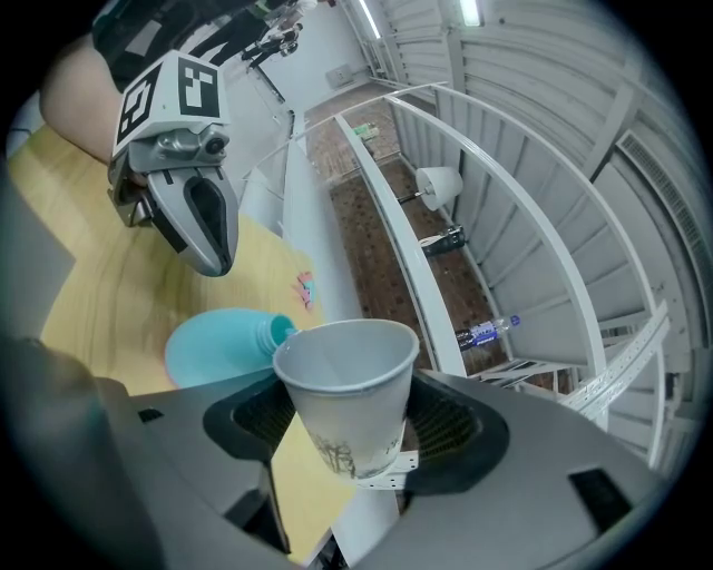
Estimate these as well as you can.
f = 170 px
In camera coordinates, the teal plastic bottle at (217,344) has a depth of 0.089 m.
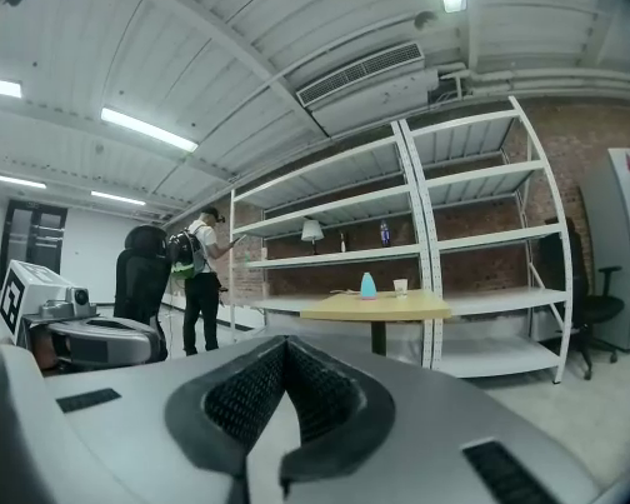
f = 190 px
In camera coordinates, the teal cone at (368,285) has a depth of 0.970 m.
